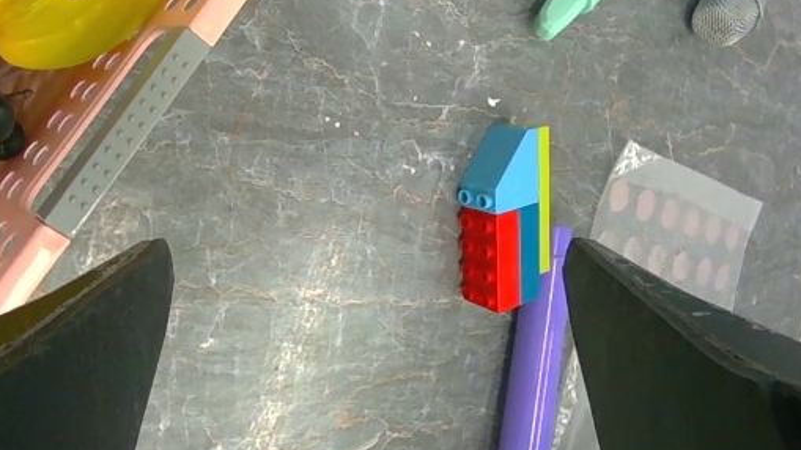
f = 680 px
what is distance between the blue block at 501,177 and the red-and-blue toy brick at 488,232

about 3.5cm

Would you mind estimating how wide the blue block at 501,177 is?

about 4.4cm

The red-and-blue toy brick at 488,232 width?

about 3.7cm

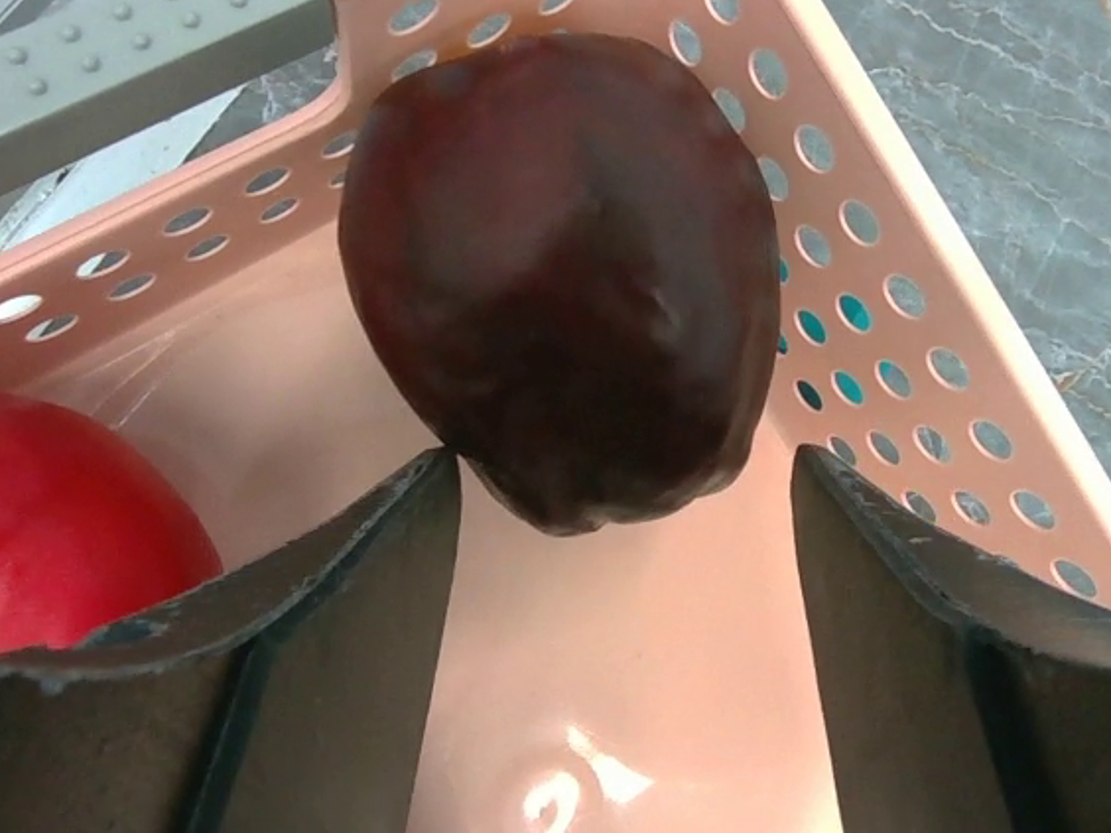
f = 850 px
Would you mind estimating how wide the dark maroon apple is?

about 6.9cm

